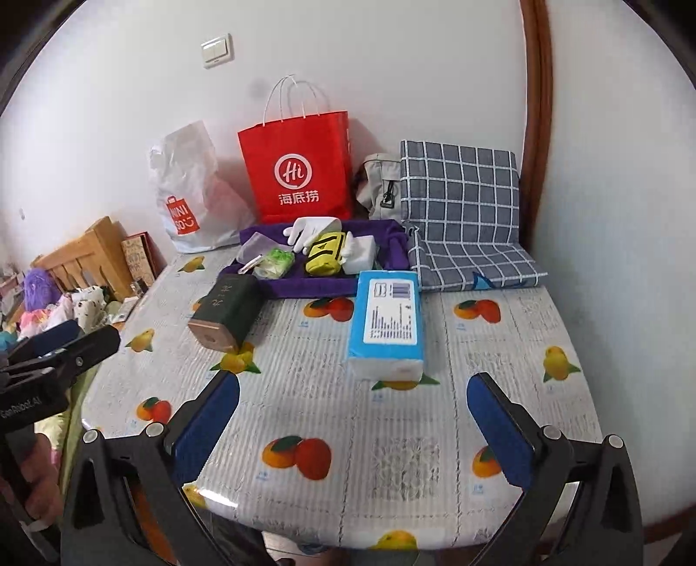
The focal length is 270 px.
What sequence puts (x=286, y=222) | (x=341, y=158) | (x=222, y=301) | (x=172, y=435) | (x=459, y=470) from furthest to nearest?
(x=286, y=222), (x=341, y=158), (x=222, y=301), (x=459, y=470), (x=172, y=435)

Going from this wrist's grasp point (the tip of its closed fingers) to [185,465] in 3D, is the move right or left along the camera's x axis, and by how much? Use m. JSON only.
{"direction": "left", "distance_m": 0.054}

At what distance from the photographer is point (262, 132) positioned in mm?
471

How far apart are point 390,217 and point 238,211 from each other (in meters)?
0.364

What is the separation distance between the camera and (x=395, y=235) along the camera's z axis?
1.685 ft

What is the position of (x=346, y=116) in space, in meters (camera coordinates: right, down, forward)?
(-0.017, -0.409, 0.512)

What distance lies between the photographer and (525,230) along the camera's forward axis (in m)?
0.651

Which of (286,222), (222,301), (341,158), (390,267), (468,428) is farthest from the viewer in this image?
(286,222)

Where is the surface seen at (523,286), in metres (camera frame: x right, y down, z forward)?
(0.317, -0.018, 0.429)

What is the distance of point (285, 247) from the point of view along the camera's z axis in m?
0.563

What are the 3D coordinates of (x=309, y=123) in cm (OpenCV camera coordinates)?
(-8.9, -35.2, 46.0)

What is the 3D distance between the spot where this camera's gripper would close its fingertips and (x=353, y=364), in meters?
0.187

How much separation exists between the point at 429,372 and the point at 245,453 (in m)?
0.260

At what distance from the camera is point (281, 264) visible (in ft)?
1.612

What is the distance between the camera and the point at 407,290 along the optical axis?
1.213 ft

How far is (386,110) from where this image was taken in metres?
0.530

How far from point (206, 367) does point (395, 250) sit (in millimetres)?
386

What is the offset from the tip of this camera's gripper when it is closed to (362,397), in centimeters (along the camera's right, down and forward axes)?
(1.0, 9.1, 19.0)

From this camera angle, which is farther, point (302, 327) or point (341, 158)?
point (341, 158)

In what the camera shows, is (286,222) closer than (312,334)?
No

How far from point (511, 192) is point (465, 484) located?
54.3cm

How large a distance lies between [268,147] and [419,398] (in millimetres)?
553

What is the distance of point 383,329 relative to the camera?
32.5cm

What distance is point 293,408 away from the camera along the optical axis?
312 mm

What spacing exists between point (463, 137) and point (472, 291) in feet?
1.368

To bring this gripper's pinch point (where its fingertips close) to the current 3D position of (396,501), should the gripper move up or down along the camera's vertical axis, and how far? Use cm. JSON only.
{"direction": "down", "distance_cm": 18.2}
